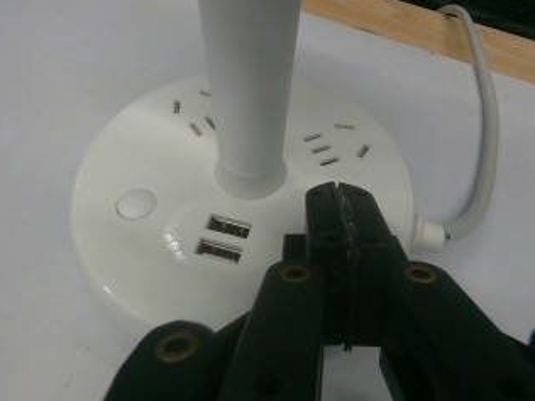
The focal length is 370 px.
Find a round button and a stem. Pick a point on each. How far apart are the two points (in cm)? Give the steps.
Round button: at (136, 202), depth: about 11.7 cm
Stem: at (249, 88), depth: about 8.9 cm
Gap across the image: about 4.9 cm
Depth gap = 11.7 - 8.9 = 2.8 cm
Straight-line distance = sqrt(gap across the image^2 + depth gap^2) = sqrt(4.9^2 + 2.8^2) = 5.6 cm
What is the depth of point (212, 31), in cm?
7.9
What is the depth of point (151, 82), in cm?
19.3
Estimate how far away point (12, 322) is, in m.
0.120
